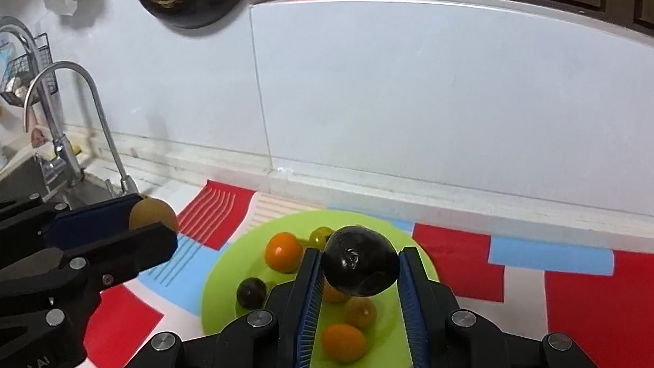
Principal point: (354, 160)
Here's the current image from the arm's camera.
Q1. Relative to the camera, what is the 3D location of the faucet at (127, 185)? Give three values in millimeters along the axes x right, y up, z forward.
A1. (-341, -25, 389)

